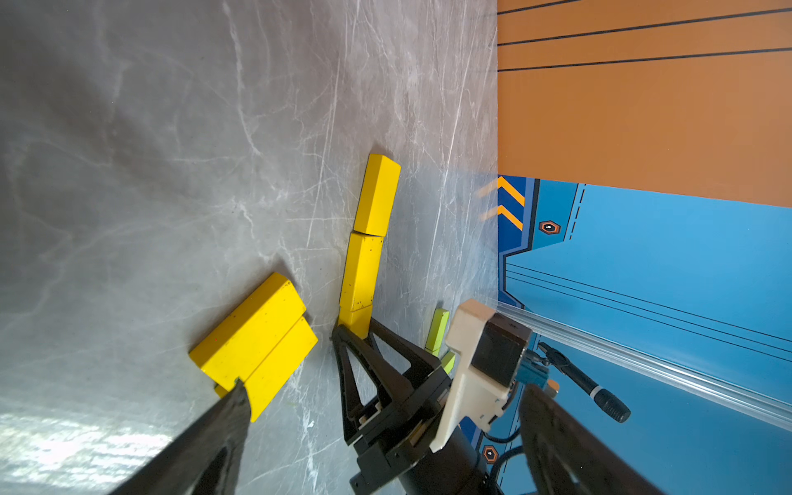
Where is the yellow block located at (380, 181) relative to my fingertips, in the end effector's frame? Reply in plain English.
Shift 0.2 inches left, 1.1 inches up and 6.2 inches forward.
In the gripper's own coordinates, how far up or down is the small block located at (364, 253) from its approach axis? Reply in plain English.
The gripper's vertical error to the small block located at (364, 253), expressed in its own frame, is 0.8 inches down.
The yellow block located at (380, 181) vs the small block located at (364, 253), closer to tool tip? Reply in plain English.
The small block sits closer.
